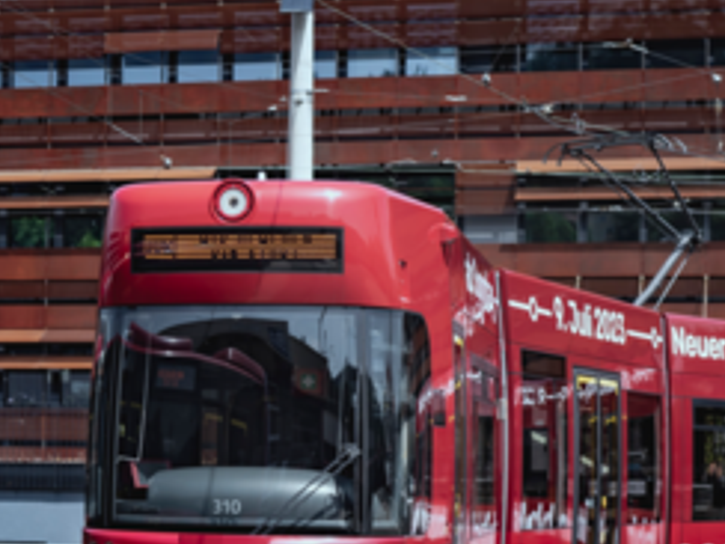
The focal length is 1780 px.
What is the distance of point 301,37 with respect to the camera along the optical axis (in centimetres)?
2199

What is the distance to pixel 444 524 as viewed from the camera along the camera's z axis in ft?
37.1

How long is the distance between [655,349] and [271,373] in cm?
777

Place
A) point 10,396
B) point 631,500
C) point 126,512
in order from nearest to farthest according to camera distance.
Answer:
point 126,512
point 631,500
point 10,396

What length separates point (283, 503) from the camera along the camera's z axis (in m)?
10.6

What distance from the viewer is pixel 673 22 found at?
40220mm

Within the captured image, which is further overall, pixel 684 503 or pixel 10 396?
pixel 10 396

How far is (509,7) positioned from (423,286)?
30013 millimetres

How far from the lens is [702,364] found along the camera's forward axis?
18.6 m

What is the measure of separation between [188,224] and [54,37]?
31358mm

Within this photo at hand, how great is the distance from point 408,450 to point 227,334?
130cm

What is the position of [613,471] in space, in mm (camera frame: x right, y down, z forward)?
(2262, 1811, 16421)

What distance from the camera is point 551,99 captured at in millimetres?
40338

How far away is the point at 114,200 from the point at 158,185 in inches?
18.6

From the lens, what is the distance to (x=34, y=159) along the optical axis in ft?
135

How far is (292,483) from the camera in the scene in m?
10.6

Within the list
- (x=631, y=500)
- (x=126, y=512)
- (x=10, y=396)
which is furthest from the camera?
(x=10, y=396)

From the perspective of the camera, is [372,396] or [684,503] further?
[684,503]

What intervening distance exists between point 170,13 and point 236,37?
1.61 m

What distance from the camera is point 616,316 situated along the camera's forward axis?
1680cm

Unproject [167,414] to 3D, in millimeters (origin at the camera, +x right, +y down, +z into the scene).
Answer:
(-1182, 867, 10749)

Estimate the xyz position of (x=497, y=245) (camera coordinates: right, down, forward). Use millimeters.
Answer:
(2948, -581, 39827)

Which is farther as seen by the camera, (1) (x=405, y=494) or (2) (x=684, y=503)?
(2) (x=684, y=503)
